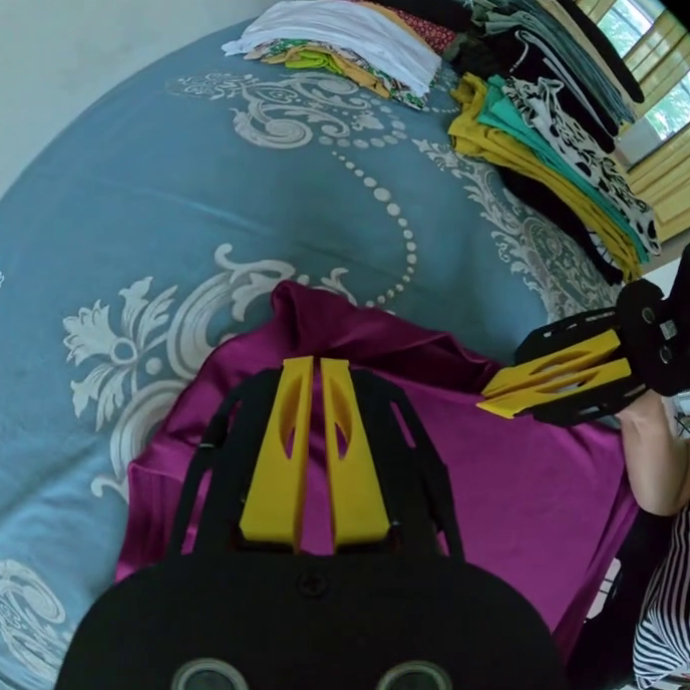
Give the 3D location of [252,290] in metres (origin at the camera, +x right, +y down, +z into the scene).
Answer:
(-0.101, -0.062, 0.296)

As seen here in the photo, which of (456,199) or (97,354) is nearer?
(97,354)

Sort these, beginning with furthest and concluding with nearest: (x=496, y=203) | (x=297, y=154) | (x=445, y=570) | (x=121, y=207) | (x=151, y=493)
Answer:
(x=496, y=203) → (x=297, y=154) → (x=121, y=207) → (x=151, y=493) → (x=445, y=570)

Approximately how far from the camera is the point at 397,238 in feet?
1.222

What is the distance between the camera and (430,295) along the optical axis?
363 mm

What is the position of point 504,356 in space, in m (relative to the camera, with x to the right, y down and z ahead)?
(0.235, 0.012, 0.379)

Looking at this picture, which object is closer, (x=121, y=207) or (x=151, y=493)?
(x=151, y=493)

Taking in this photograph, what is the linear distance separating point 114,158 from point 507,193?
0.720 meters

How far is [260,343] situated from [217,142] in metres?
0.330

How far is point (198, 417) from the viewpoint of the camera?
0.231 m

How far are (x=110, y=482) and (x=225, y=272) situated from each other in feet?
0.866

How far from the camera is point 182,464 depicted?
21.3cm

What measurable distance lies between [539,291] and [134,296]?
61.5cm

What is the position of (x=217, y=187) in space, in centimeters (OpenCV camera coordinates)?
(-16.1, -21.2, 31.5)

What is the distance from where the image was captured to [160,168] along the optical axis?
0.298 m

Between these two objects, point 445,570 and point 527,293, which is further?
point 527,293

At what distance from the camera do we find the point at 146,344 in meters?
0.249

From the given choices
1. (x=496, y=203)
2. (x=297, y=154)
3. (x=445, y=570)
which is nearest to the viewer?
(x=445, y=570)

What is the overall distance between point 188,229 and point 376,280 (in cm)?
23.9

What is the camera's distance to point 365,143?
1.357 feet

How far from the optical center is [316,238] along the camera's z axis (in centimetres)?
33.6

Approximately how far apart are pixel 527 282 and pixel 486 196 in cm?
18.3

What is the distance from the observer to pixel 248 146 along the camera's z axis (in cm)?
34.6
